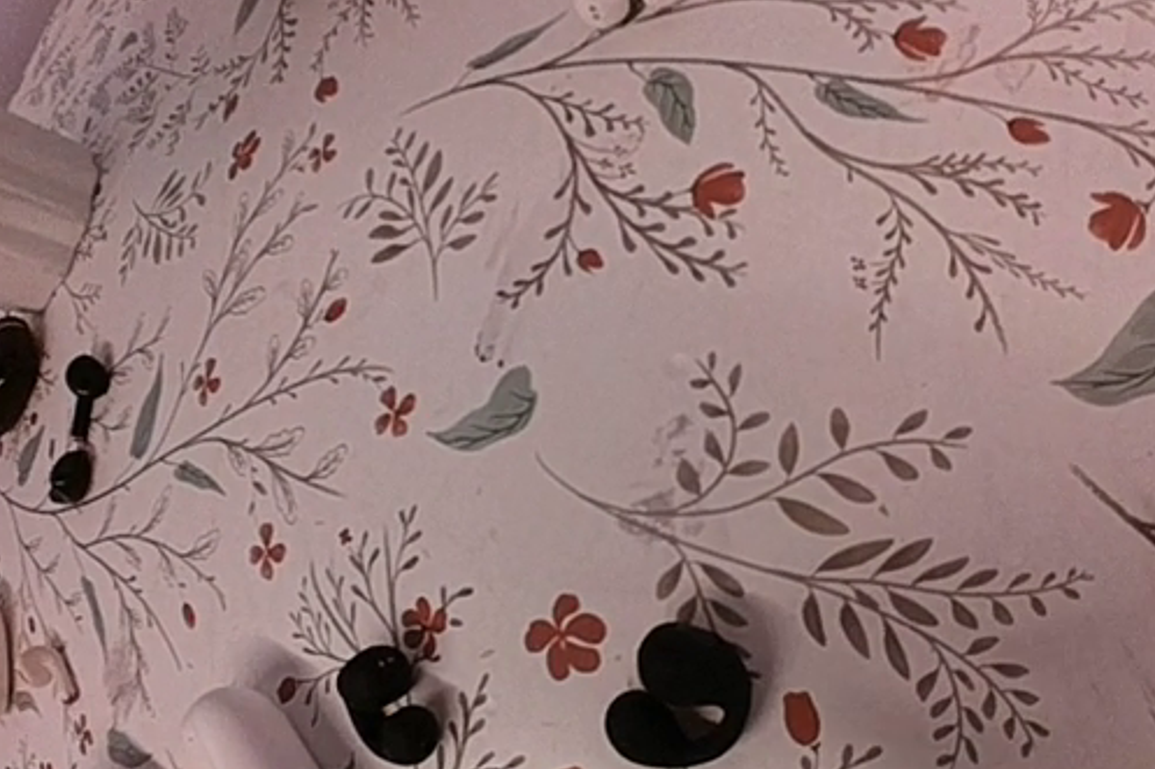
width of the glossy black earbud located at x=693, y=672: 1.9 cm
